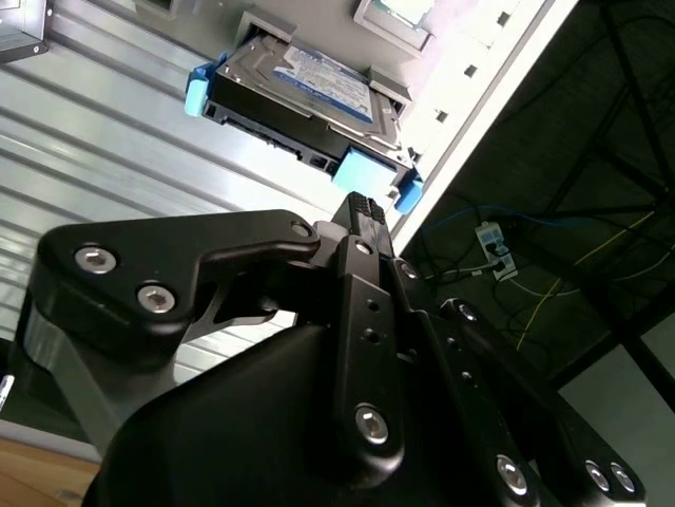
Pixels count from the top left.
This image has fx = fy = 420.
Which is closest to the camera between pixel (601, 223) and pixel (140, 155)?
Pixel (140, 155)
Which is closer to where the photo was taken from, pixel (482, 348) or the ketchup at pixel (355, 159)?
No ketchup in view
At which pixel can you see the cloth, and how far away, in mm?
Cloth not found
